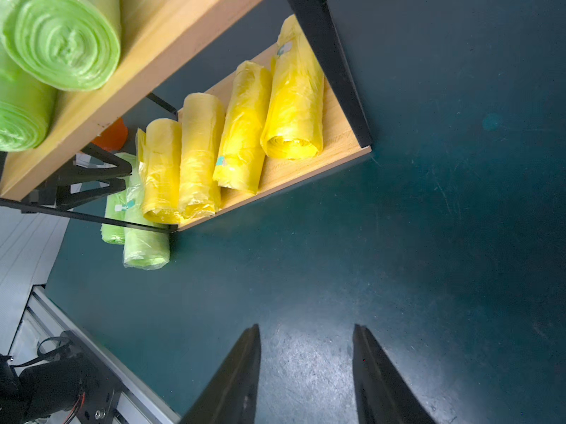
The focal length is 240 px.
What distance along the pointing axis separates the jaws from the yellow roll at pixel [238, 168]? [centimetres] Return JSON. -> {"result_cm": 18.8}
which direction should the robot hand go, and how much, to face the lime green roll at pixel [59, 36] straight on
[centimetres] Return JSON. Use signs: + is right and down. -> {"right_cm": -12.1, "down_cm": -10.7}
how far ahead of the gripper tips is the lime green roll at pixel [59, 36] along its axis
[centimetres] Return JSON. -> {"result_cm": 7.9}
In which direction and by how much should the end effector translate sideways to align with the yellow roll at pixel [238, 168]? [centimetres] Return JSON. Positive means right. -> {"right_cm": -6.6}
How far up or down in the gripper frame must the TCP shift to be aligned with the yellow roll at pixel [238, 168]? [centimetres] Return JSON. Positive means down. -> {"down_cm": -0.8}
